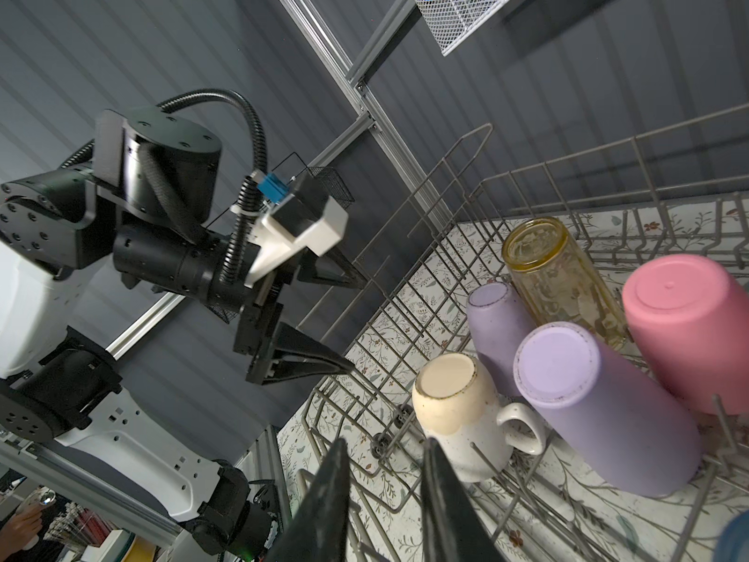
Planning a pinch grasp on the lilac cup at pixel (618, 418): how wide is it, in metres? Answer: About 0.068 m across.
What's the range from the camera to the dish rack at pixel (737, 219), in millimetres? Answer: The dish rack at pixel (737, 219) sits about 381 mm away.
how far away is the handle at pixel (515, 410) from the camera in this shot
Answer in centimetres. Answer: It's about 29.9 cm away.
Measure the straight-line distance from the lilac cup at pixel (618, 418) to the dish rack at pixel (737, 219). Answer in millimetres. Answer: Looks like 364 mm.
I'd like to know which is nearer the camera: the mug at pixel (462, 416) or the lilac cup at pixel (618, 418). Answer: The nearer one is the lilac cup.
